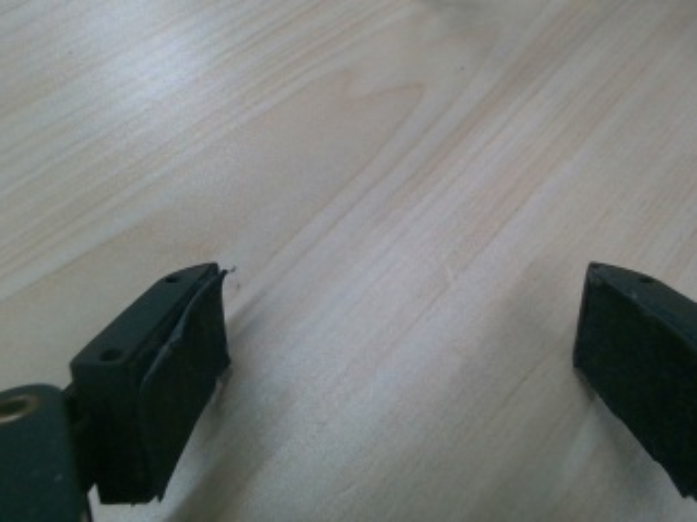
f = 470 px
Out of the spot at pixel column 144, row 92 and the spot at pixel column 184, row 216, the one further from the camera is the spot at pixel column 144, row 92.
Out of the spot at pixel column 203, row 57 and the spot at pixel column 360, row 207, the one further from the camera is the spot at pixel column 203, row 57.
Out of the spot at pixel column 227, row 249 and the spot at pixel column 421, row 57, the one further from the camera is the spot at pixel column 421, row 57.
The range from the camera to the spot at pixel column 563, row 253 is 12 cm.
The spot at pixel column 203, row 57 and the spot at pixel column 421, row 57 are 7 cm apart.
